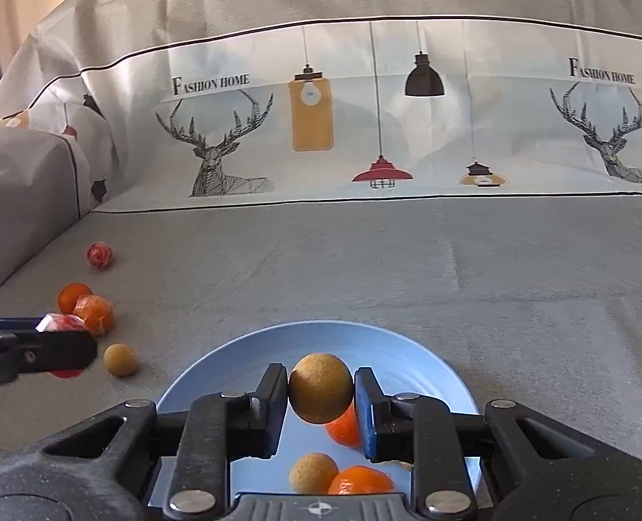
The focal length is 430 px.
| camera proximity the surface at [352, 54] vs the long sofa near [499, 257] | The long sofa near [499, 257]. |
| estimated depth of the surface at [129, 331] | 0.37 metres. |
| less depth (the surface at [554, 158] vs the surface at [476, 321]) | The surface at [476, 321]. |
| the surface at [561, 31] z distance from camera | 0.51 metres. |
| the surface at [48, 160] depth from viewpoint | 0.47 metres. |
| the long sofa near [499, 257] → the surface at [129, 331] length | 0.36 metres. |
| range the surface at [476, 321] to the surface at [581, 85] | 0.46 metres. |
